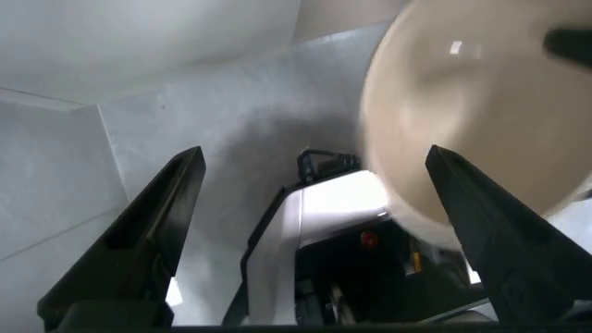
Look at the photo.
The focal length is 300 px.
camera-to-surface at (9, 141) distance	40.5 cm.
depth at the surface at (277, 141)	70.7 cm.
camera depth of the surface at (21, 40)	25.3 cm.
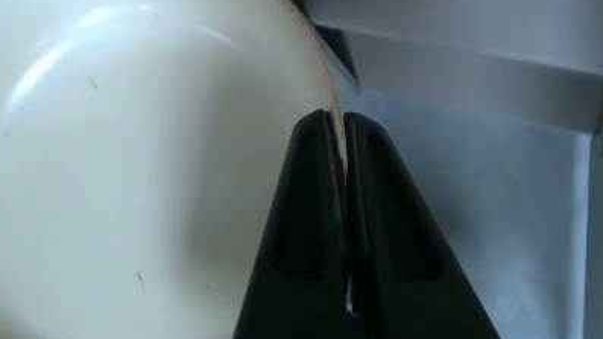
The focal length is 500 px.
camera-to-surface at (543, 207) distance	83.2 cm.
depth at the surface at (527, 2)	52.6 cm.
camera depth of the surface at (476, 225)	87.6 cm.
